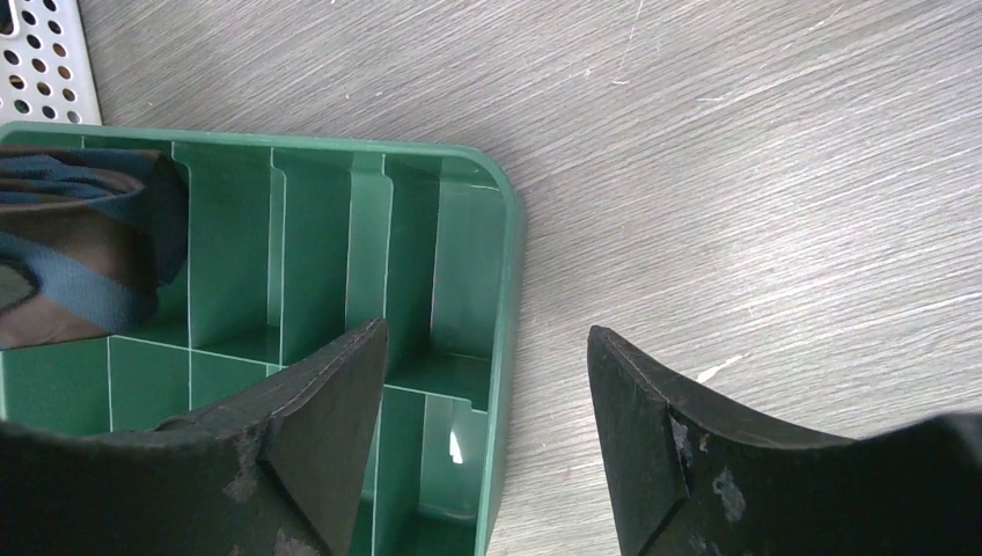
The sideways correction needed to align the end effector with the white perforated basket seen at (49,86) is 0.287 m left.
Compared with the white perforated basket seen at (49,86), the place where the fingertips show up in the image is lower.
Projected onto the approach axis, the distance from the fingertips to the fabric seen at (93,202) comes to 0.052 m.
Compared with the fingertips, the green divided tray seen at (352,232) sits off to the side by 0.088 m left.
